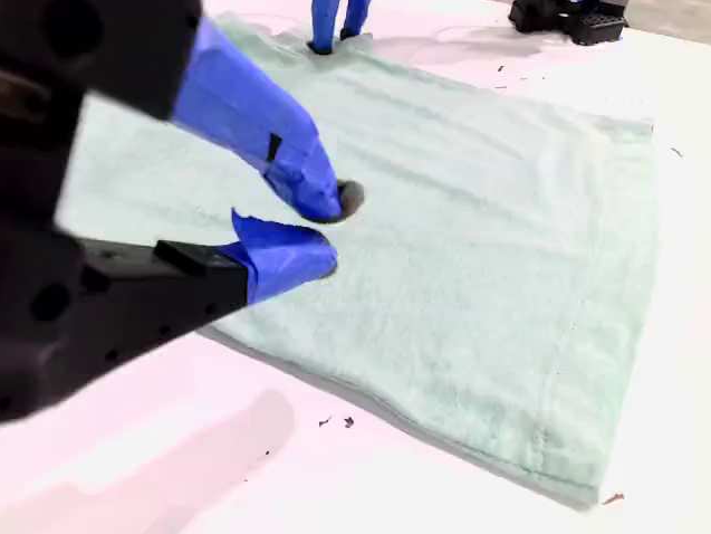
Distance of the spot at (689, 206) from the lens in mm? Answer in a sentence.
From where the picture was taken, the spot at (689, 206) is about 204 millimeters away.
From this vantage point, how far off is the spot at (473, 520) in mm? Answer in a sentence.
The depth at the spot at (473, 520) is 111 millimeters.
Let me check the distance from the spot at (175, 434) to the spot at (259, 21). Give it in mm. Answer in a sentence.
The direct distance between the spot at (175, 434) and the spot at (259, 21) works out to 362 millimeters.
As seen in the photo, which lies farther from the camera: the spot at (175, 434) or the spot at (495, 273)? Answer in a sentence.
Of the spot at (175, 434) and the spot at (495, 273), the more remote from the camera is the spot at (495, 273).
Could you check which is nearer to the camera, the spot at (259, 21) or the spot at (664, 164)? Answer in a sentence.
The spot at (259, 21) and the spot at (664, 164) differ in depth, and the closer of them is the spot at (664, 164).
